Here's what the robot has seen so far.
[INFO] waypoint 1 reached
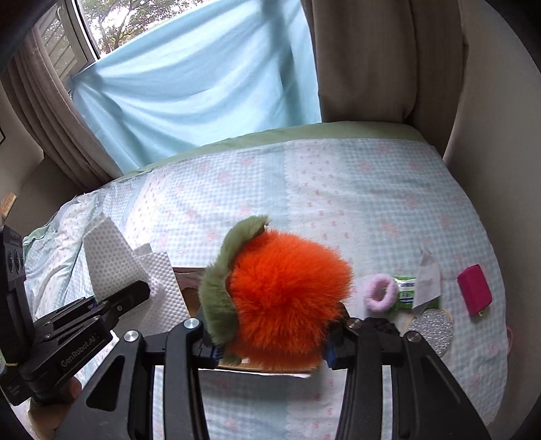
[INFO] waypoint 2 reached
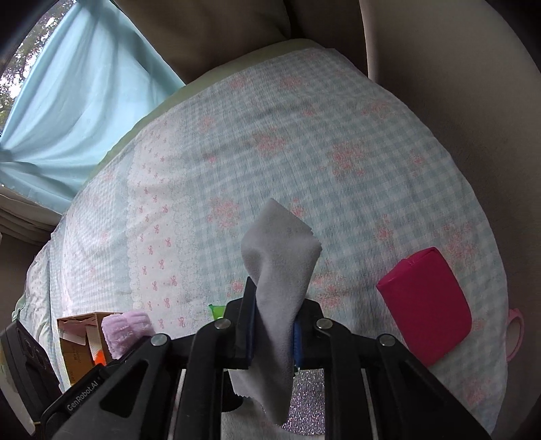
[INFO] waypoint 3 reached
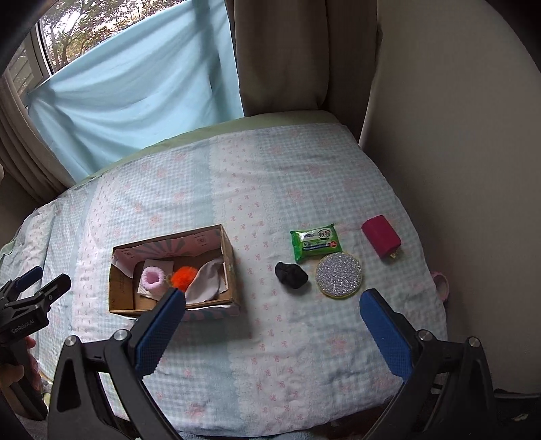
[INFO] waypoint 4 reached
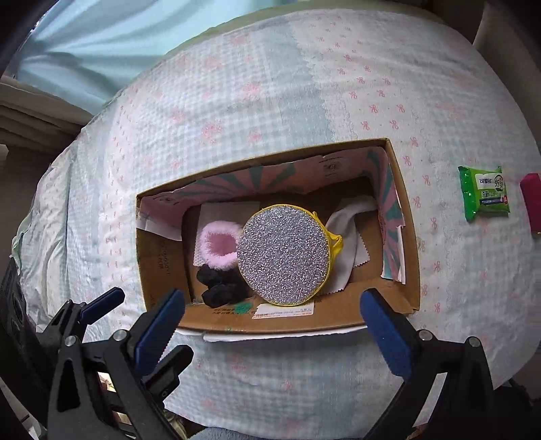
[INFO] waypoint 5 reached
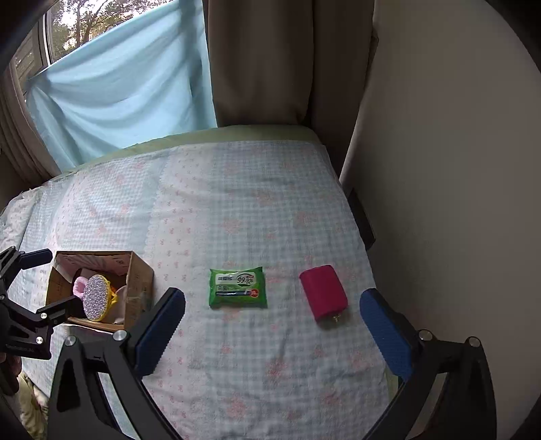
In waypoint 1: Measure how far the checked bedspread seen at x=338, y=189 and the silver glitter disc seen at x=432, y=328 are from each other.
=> 39.6 cm
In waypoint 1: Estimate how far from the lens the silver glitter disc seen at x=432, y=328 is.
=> 27.3 cm
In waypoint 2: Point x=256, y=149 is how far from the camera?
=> 28.0 cm
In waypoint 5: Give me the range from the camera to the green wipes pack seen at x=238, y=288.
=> 38.8 cm
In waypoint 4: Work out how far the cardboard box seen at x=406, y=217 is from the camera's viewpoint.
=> 15.7 cm
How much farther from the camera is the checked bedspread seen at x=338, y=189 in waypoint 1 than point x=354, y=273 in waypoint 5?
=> 8.5 cm
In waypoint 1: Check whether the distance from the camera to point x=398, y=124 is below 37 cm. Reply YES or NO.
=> NO
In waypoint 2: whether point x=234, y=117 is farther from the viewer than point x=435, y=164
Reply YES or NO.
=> YES
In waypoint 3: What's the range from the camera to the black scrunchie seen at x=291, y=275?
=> 43.5 cm
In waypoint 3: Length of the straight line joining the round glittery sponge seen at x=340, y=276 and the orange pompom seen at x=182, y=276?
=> 35.5 cm
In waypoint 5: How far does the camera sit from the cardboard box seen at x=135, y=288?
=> 33.8 cm
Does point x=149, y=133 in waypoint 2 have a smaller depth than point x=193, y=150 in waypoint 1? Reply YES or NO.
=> YES
